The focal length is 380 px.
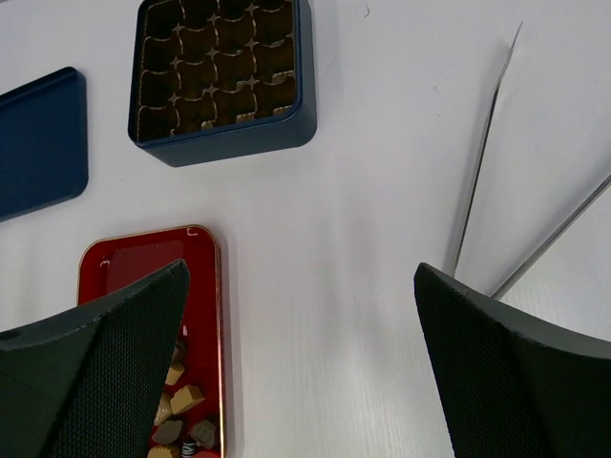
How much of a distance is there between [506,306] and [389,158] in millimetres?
266

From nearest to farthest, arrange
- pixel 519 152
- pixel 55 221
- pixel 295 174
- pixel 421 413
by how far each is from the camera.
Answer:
pixel 421 413 → pixel 519 152 → pixel 295 174 → pixel 55 221

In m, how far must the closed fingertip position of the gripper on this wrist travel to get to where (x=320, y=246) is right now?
0.202

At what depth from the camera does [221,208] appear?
1.279 feet

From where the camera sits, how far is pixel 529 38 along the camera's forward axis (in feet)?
1.120

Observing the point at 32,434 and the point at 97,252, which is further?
the point at 97,252

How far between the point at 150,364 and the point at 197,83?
0.341 metres

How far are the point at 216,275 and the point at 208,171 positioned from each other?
0.120 meters

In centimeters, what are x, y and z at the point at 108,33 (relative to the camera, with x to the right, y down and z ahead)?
(-27.2, -26.7, 50.7)

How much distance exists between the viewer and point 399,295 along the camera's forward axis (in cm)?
32.2

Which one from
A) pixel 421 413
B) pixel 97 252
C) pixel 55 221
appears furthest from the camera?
pixel 55 221

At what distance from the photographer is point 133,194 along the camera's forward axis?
16.74 inches

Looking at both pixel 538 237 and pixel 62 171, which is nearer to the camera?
pixel 538 237

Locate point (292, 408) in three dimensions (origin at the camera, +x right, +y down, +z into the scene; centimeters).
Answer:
(-1.2, 15.8, 32.5)

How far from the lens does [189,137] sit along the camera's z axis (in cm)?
35.5

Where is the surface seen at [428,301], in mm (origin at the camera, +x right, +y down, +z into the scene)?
(44, 26, 136)

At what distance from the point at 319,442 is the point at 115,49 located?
1.738ft

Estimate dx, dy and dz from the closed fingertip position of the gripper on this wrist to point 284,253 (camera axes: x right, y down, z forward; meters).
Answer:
(-0.019, 0.006, 0.210)

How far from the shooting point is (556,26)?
0.338m

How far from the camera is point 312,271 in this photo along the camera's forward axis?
13.70 inches

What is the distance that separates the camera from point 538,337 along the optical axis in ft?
0.260

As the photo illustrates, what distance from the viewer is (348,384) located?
317mm

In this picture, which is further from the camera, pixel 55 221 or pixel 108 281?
pixel 55 221

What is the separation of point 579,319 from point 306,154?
270mm

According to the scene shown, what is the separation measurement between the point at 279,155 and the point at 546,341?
33.3cm

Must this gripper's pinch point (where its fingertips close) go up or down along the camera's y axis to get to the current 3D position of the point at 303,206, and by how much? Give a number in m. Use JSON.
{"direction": "up", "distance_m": 0.039}

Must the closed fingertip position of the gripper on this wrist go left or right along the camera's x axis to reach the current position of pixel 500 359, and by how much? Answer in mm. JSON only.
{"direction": "right", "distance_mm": 48}
